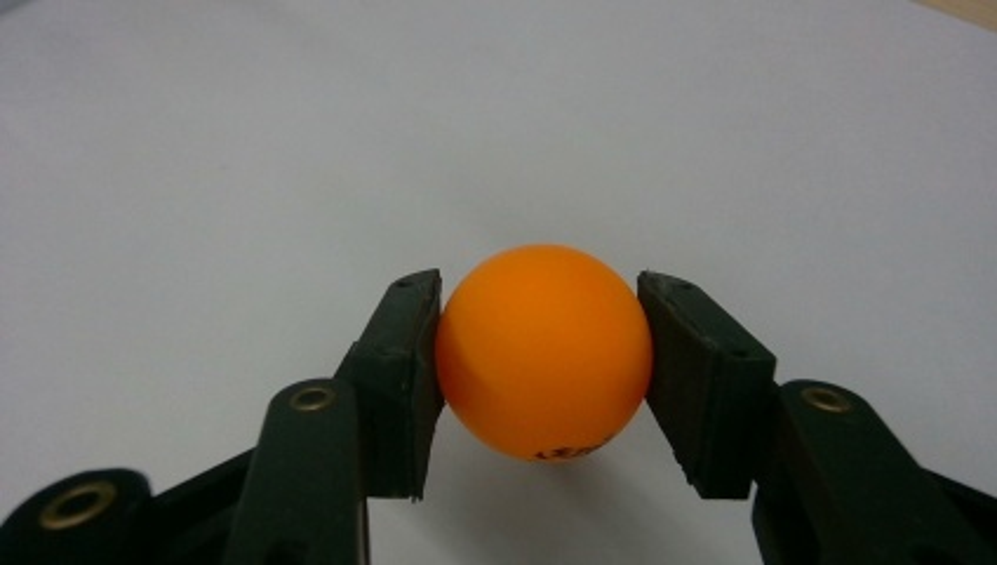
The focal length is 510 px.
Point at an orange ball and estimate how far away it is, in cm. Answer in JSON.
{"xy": [542, 335], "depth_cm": 7.5}
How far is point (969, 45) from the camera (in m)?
0.203
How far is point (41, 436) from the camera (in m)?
0.136
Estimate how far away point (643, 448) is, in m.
0.135
